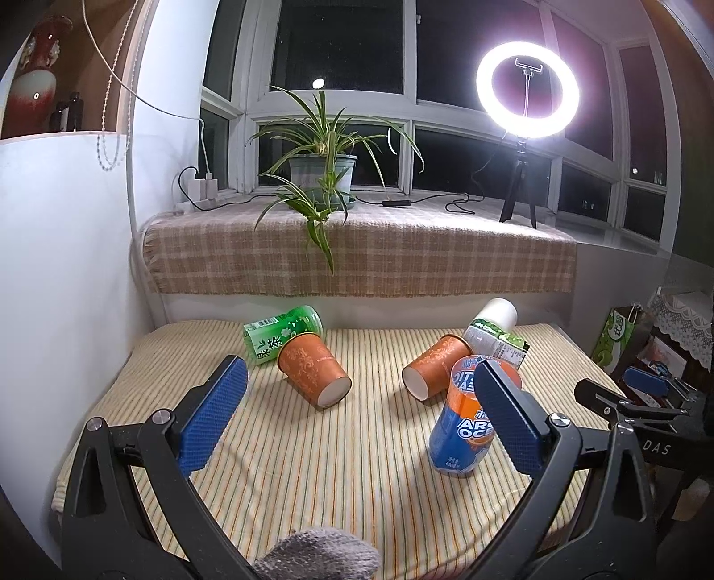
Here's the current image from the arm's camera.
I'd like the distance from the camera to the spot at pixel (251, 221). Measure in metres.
0.440 metres
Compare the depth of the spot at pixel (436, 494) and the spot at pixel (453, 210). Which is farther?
the spot at pixel (453, 210)
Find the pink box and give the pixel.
I'd need a view that shows the pink box, and this one doesn't.
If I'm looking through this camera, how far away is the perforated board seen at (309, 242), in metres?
I can't spot any perforated board.
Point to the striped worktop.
(357, 468)
